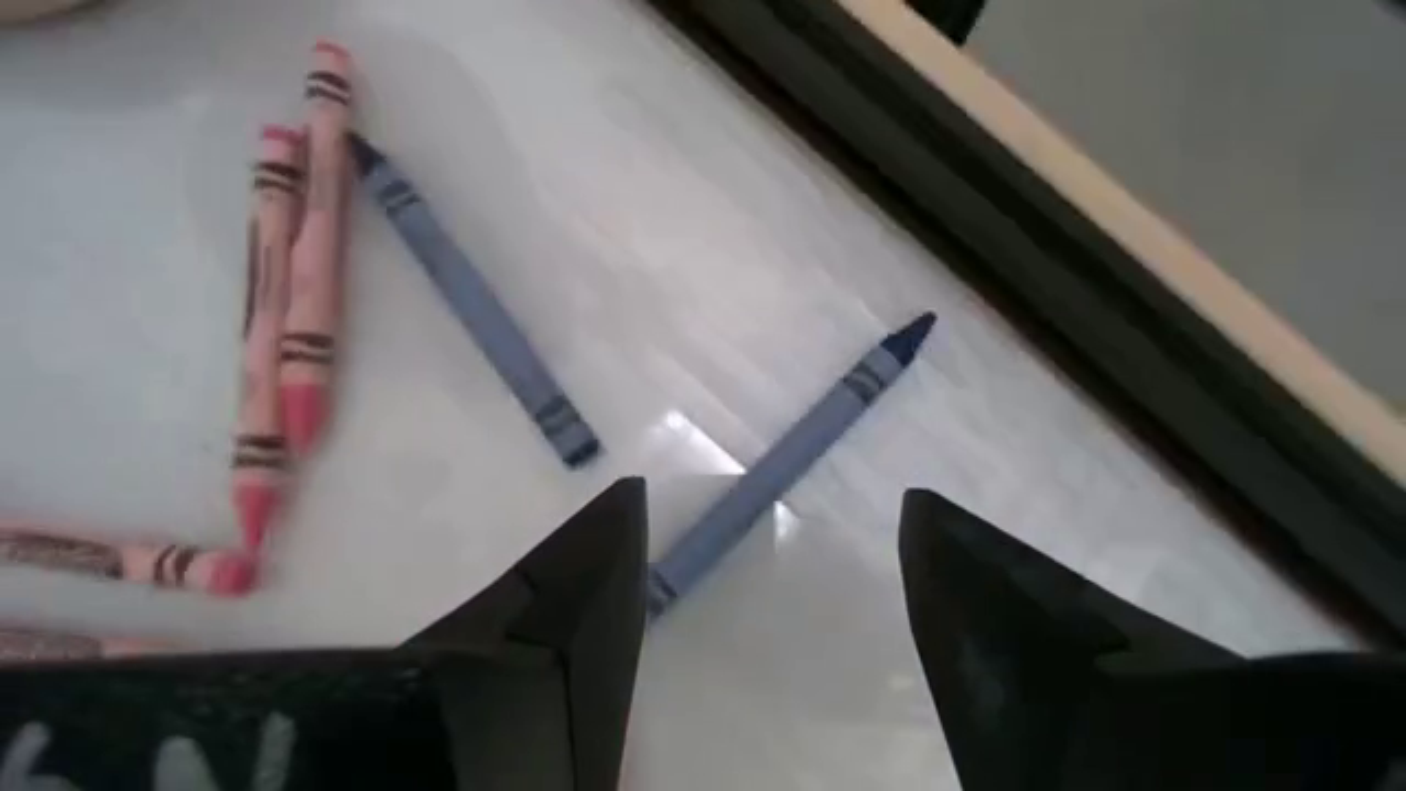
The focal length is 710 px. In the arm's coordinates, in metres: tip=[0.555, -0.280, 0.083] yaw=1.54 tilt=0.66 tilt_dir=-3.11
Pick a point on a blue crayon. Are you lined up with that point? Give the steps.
Blue crayon: pixel (783, 466)
Going straight down, the gripper lands at: (762, 551)
Gap right in the picture: about 0.005 m
Gap up in the picture: about 0.018 m
Picture right, in the arm's axes = (cos(yaw), sin(yaw)) = (cos(1.54), sin(1.54)) = (0.031, 1.000)
Picture up, in the arm's axes = (-sin(yaw), cos(yaw)) = (-1.000, 0.031)
Move = gap right * picture right + gap up * picture up = 0.005 * (0.031, 1.000) + 0.018 * (-1.000, 0.031) = (-0.018, 0.006) m
Target = tip + move = (0.555, -0.280) + (-0.018, 0.006) = (0.537, -0.274) m
Distance to move = sqrt((-0.018)^2 + 0.006^2) = 0.019 m
Lined up (within 0.02 m)? 0.019 < 0.02, so yes
